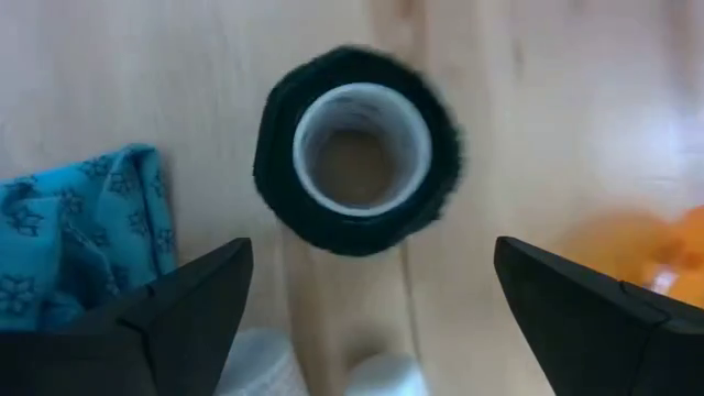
**Question:** So how far is the spot at (x=406, y=140) from the spot at (x=551, y=30)? (in millimeters) No need to be exact. Use a full sentence.
**Answer:** The Euclidean distance from the spot at (x=406, y=140) to the spot at (x=551, y=30) measures 100 mm.

**Question:** Can you tell how much farther the camera is from the spot at (x=105, y=167) than from the spot at (x=336, y=240)? (in millimeters) No need to be exact. Use a full sentence.
**Answer:** Along the optical axis, the spot at (x=105, y=167) is offset behind the spot at (x=336, y=240) by 34 mm.

**Question:** Give me the range from the camera to the spot at (x=440, y=144). (in millimeters) No need to be exact. Use a full sentence.
**Answer:** The camera sees the spot at (x=440, y=144) at a depth of 80 mm.

**Question:** need distance the spot at (x=336, y=240) to the spot at (x=105, y=167)
(in millimeters) No need to be exact. Use a full sentence.
**Answer:** As the crow flies, the spot at (x=336, y=240) to the spot at (x=105, y=167) is 85 mm.

**Question:** distance camera the spot at (x=250, y=187)
(in millimeters) No need to be exact. Use a full sentence.
**Answer:** The camera is separated from the spot at (x=250, y=187) by 129 mm.

**Question:** Is the spot at (x=551, y=30) or the spot at (x=85, y=330) the nearer one? Use a full sentence.
**Answer:** Out of the spot at (x=551, y=30) and the spot at (x=85, y=330), closest to the camera is the spot at (x=85, y=330).

**Question:** Where along the depth axis is the spot at (x=406, y=140), counting from the camera? (in millimeters) No need to be exact. Use a full sentence.
**Answer:** Measured from the camera, the spot at (x=406, y=140) is 84 mm away.

**Question:** What's the as-the-crow-flies distance from the spot at (x=440, y=144) to the spot at (x=85, y=330)? (in millimeters) No need to be exact. Use a full sentence.
**Answer:** The distance from the spot at (x=440, y=144) to the spot at (x=85, y=330) is 74 mm.

